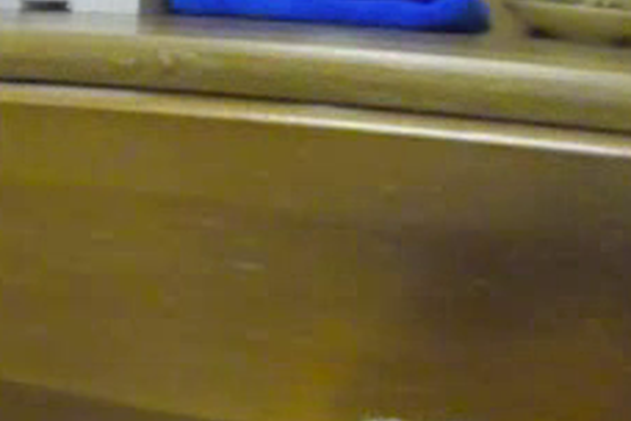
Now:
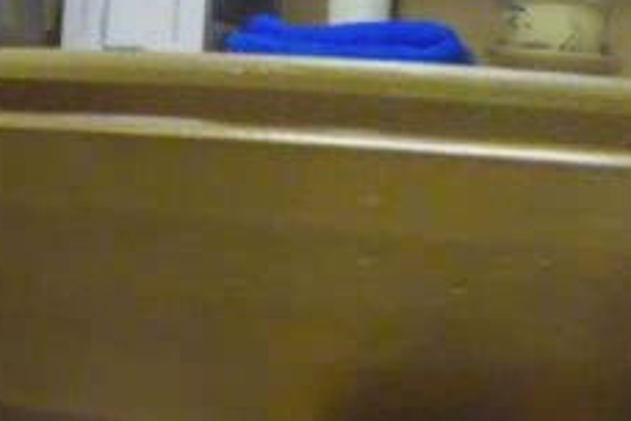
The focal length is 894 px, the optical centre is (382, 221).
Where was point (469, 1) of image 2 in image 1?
out of view
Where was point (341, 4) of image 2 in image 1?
out of view
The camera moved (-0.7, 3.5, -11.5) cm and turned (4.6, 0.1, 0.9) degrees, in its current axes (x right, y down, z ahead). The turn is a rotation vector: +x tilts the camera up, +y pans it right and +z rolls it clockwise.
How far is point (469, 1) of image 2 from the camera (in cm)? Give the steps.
In image 1: out of view, so can't triangulate
Depth by eye ~ 64.2 cm
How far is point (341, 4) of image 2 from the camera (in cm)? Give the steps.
In image 1: out of view, so can't triangulate
Depth by eye ~ 59.9 cm
